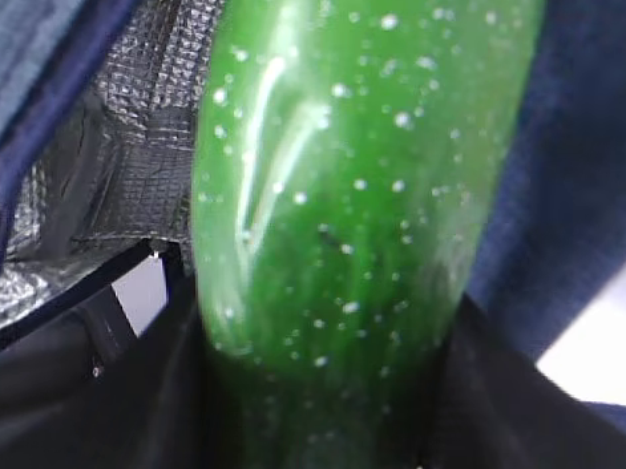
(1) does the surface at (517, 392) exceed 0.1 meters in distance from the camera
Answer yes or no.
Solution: no
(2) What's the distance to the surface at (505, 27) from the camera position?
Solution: I'd estimate 0.074 meters.
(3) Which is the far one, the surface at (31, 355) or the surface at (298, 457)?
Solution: The surface at (31, 355) is further away.
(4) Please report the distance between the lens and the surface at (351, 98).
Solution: Its depth is about 0.072 meters.
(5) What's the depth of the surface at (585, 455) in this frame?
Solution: 0.067 meters, roughly.
